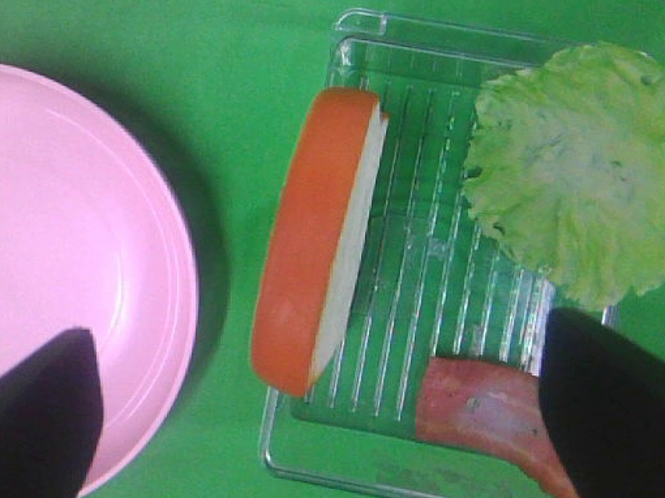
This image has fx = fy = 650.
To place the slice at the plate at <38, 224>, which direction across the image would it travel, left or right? Left.
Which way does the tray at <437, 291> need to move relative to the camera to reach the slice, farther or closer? Closer.
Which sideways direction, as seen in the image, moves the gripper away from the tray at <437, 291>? Left.
